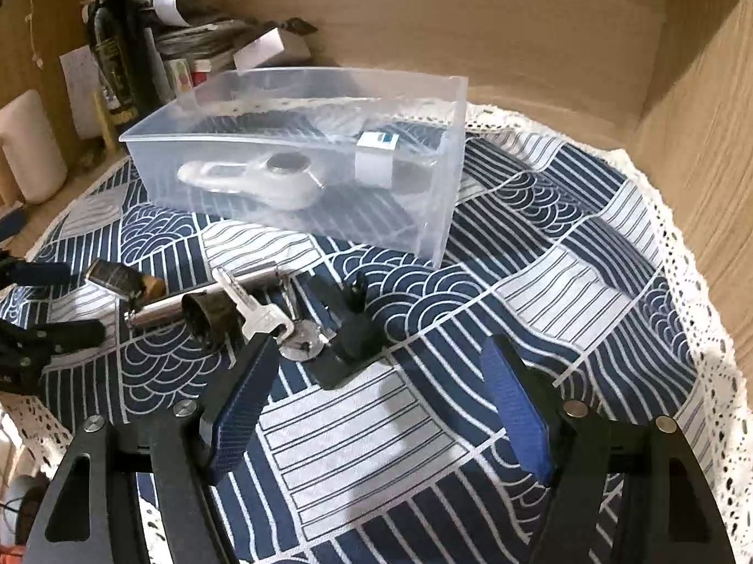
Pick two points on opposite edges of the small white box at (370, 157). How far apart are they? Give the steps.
Physical size: about 2.1 cm
Endpoints: (355, 155), (394, 161)
Size in the image = sqrt((394 - 355)^2 + (161 - 155)^2) = 39 px
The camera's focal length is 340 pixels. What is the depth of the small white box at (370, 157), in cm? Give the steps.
Depth = focal length * physical size / size in the image = 340 * 2.1 / 39 = 18.3 cm
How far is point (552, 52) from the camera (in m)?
0.299
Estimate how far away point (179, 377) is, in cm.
15.0
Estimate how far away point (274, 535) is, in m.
0.098
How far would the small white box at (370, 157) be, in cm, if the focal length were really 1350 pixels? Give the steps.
Depth = focal length * physical size / size in the image = 1350 * 2.1 / 39 = 72.7 cm
